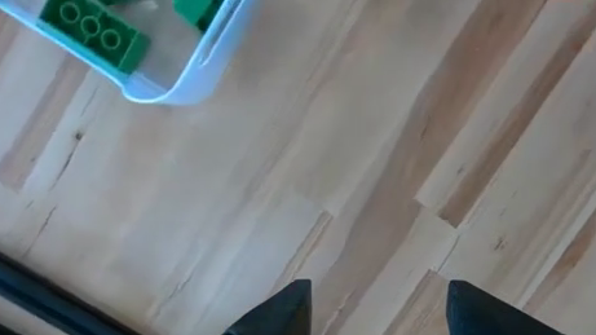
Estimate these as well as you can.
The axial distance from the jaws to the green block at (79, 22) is 23.0 cm.
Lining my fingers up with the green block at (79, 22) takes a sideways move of 20.2 cm left.
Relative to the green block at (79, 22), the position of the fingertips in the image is lower.
